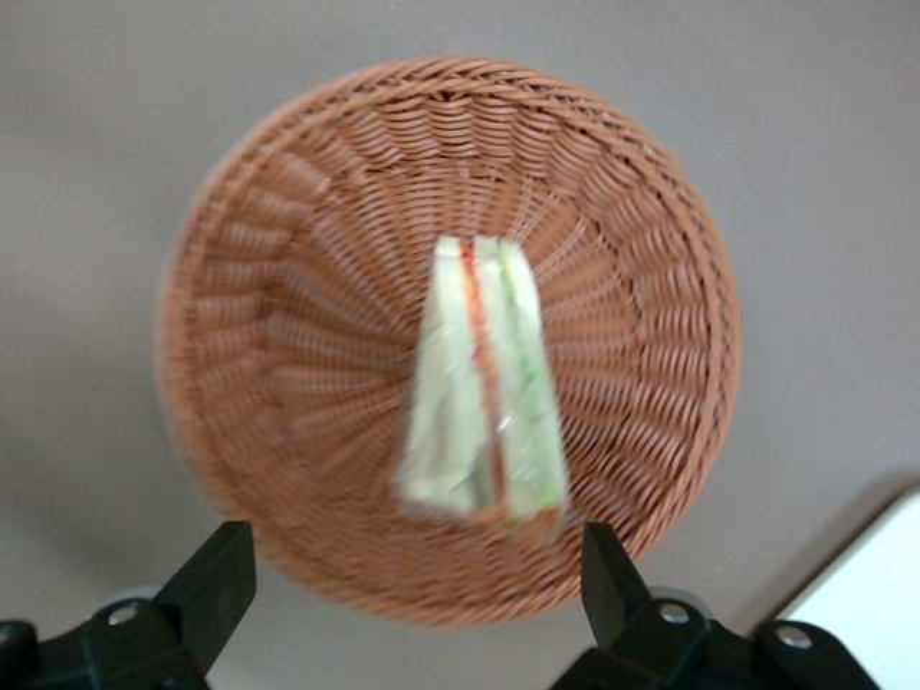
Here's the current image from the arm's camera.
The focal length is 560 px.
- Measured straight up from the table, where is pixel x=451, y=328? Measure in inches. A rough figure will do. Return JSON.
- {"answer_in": 3}
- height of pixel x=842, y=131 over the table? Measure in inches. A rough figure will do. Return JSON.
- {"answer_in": 0}
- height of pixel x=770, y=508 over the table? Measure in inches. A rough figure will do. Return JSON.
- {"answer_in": 0}
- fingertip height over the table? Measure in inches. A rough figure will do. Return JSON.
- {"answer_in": 7}
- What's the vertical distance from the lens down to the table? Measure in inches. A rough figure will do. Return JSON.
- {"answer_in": 13}
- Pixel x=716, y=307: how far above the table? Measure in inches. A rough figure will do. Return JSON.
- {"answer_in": 2}
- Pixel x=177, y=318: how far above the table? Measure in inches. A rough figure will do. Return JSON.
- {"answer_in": 2}
